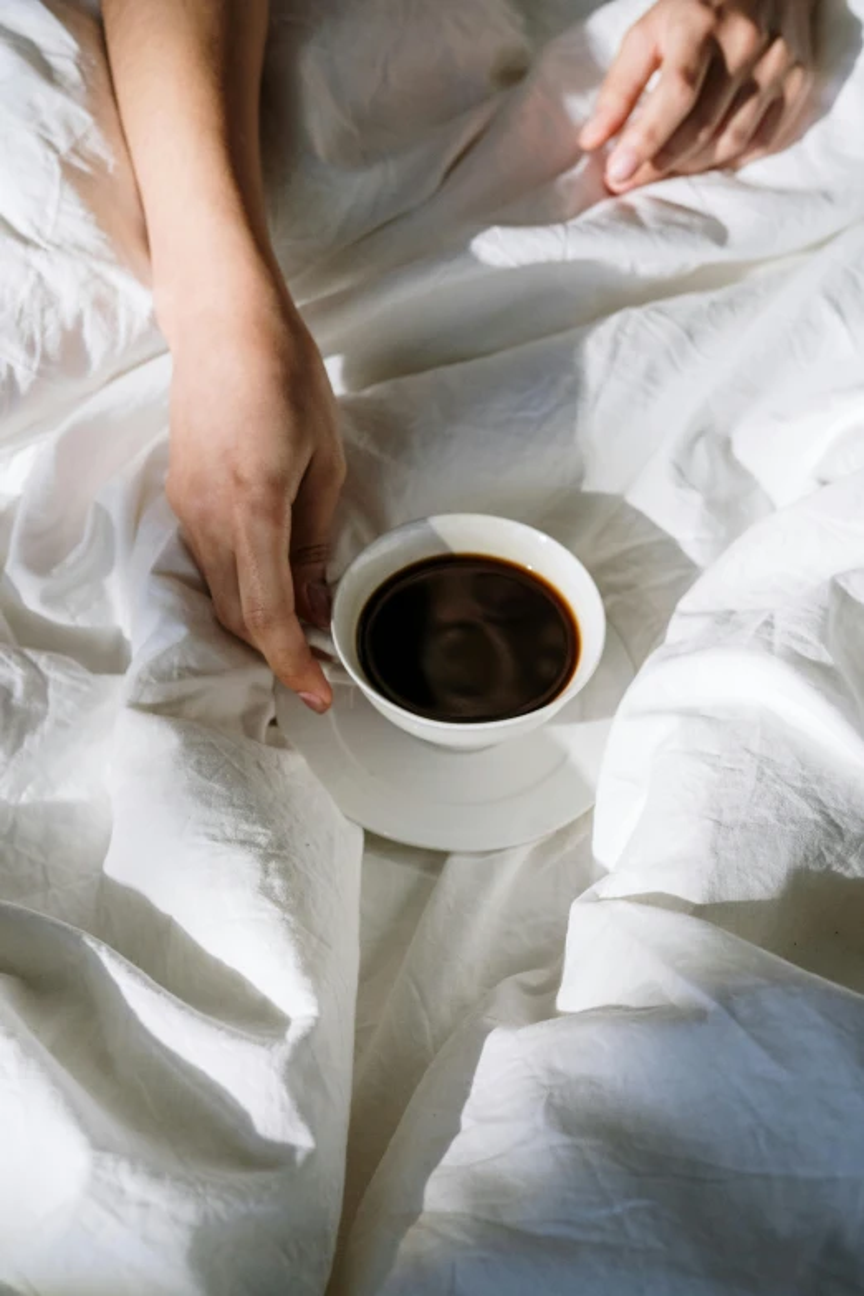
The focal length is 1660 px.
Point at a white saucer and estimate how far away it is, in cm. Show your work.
Pixel: (459, 778)
Edges: (316, 772), (601, 758)
Span in pixels = sqrt((601 - 316)^2 + (772 - 758)^2) = 285 px
Physical span ≈ 10.2 cm
Depth = focal length * physical span / span in pixels = 1660 * 10.2 / 285 = 59.4 cm
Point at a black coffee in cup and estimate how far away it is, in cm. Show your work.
Pixel: (467, 639)
Edges: (358, 633), (578, 646)
Span in pixels = sqrt((578 - 358)^2 + (646 - 633)^2) = 220 px
Physical span ≈ 8.3 cm
Depth = focal length * physical span / span in pixels = 1660 * 8.3 / 220 = 62.6 cm
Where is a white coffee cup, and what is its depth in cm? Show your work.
Pixel: (474, 543)
Edges: (335, 606), (603, 616)
Span in pixels = sqrt((603 - 335)^2 + (616 - 606)^2) = 268 px
Physical span ≈ 9.9 cm
Depth = focal length * physical span / span in pixels = 1660 * 9.9 / 268 = 61.3 cm
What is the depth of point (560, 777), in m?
0.593
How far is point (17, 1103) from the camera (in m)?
0.471
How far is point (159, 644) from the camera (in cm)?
56.7
